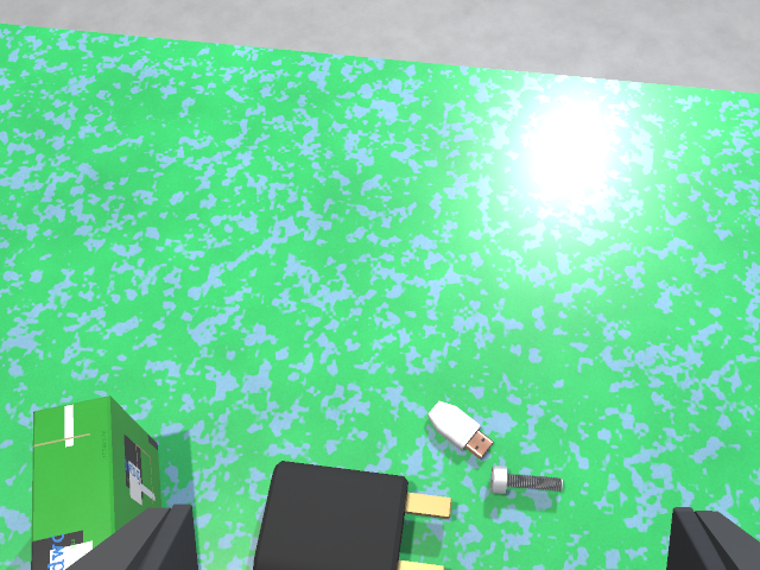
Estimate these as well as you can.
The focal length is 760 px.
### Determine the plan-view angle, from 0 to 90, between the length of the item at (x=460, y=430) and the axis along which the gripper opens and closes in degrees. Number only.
39

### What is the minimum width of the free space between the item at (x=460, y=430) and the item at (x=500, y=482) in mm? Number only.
5

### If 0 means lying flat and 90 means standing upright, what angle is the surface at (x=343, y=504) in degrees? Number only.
0

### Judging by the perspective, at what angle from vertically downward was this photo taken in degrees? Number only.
29

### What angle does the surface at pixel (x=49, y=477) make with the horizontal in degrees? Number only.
0

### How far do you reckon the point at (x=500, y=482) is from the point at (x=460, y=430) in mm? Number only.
24

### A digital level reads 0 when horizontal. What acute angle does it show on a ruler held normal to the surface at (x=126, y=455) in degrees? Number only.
0

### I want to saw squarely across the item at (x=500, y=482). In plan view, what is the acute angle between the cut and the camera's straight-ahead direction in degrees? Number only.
6

